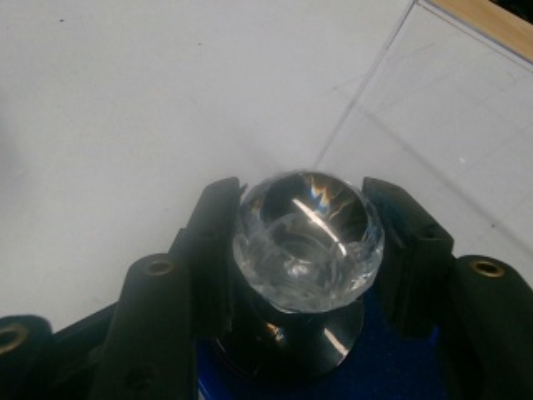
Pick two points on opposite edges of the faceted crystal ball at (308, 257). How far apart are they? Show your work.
Physical span ~ 3.4 cm
Opposite edges: (308, 172), (308, 312)
Span in the image = 312 - 172 = 140 px
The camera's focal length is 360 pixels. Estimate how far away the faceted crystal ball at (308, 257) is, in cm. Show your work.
Depth = focal length * physical span / span in the image = 360 * 3.4 / 140 = 8.7 cm
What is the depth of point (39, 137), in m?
0.186
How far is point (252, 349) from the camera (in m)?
0.099
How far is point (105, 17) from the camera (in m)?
0.250
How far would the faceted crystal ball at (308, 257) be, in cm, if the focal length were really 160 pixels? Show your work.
Depth = focal length * physical span / span in the image = 160 * 3.4 / 140 = 3.9 cm
